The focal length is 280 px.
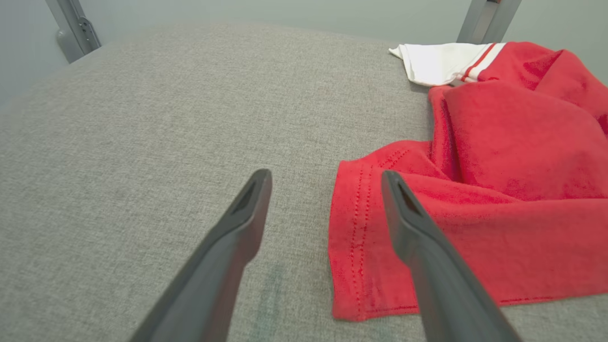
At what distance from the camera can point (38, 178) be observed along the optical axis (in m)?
0.18

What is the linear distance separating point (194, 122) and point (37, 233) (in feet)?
0.38

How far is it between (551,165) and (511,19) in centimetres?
60.2

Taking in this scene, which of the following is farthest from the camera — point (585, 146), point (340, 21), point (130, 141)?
point (340, 21)

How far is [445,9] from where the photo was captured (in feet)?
1.85

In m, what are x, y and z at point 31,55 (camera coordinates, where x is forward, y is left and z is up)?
(0.578, 0.581, 0.247)

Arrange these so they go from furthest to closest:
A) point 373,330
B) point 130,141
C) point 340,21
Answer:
point 340,21
point 130,141
point 373,330

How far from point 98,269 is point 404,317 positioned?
0.16 metres

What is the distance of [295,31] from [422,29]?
0.39 metres

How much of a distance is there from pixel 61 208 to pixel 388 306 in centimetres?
19.4

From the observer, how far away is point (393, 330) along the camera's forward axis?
12.7 centimetres

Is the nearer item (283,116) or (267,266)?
(267,266)

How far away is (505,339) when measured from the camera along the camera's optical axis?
5.1 centimetres

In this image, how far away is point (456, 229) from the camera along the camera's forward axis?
13.2cm

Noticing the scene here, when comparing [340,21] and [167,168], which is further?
[340,21]

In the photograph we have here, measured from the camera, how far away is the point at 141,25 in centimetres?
70.8

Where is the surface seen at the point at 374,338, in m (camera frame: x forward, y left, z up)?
(0.126, -0.033, -0.077)

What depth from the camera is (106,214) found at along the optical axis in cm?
16.5

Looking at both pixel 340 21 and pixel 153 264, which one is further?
pixel 340 21

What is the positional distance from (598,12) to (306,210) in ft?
2.57

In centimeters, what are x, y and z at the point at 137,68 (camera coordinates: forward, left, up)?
(28.2, 16.9, 10.5)

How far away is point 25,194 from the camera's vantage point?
0.17m

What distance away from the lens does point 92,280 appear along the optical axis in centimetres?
14.2
